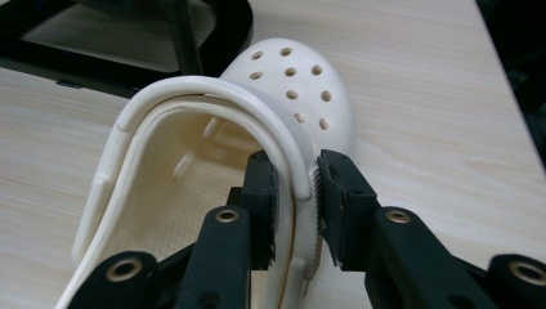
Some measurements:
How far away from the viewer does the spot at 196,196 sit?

about 174 mm

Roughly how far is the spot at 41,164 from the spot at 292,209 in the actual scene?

about 201 mm

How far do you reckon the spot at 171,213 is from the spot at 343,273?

about 107 mm

